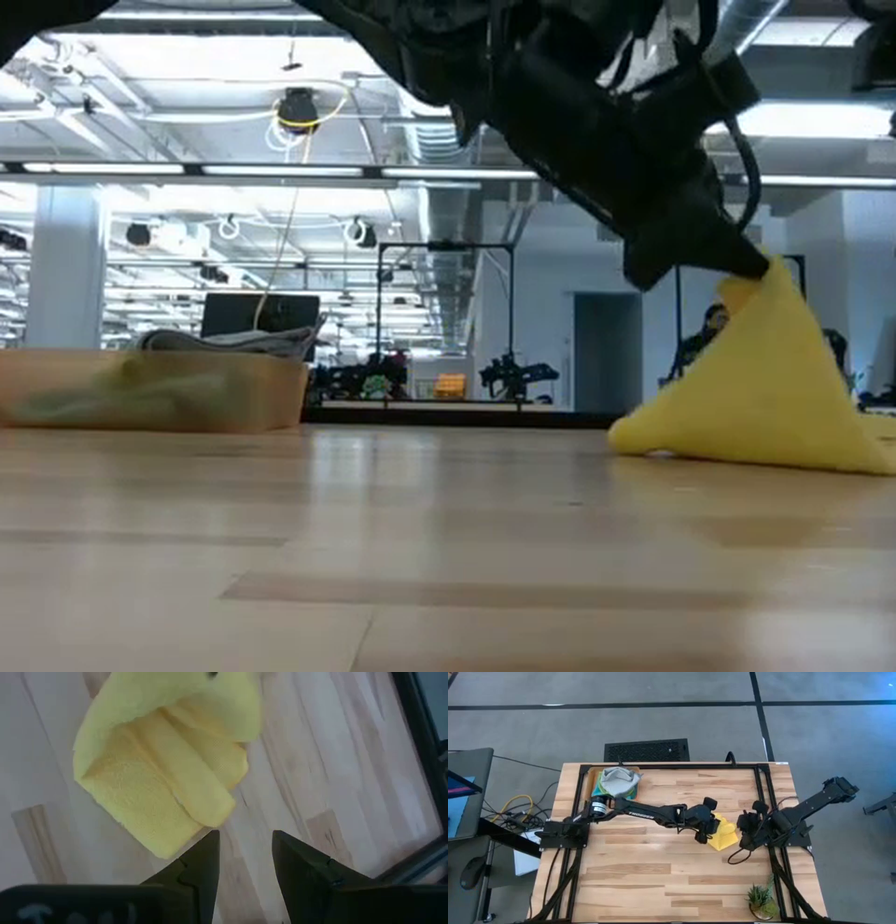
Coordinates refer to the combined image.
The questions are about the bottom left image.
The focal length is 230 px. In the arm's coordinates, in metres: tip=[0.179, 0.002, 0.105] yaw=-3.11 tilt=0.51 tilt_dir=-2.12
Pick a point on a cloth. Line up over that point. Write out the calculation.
Cloth: at (165, 763)
Spot straight below the gripper: (203, 825)
Error right in the image ≈ -0.036 m
Error up in the image ≈ 0.057 m
Image right, in the arm's axes = (cos(yaw), sin(yaw)) = (cos(-3.11), sin(-3.11)) = (-1.000, -0.032)
Image up, in the arm's axes = (-sin(yaw), cos(yaw)) = (0.032, -1.000)
Move = error right × image right + error up × image up = -0.036 × (-1.000, -0.032) + 0.057 × (0.032, -1.000) = (0.038, -0.056) m
New position = tip + move = (0.179, 0.002) + (0.038, -0.056) = (0.217, -0.054) m
Distance to move = √(0.038² + (-0.056)²) = 0.068 m
Already lined up (within 0.02 m)? 0.068 ≥ 0.02, so no
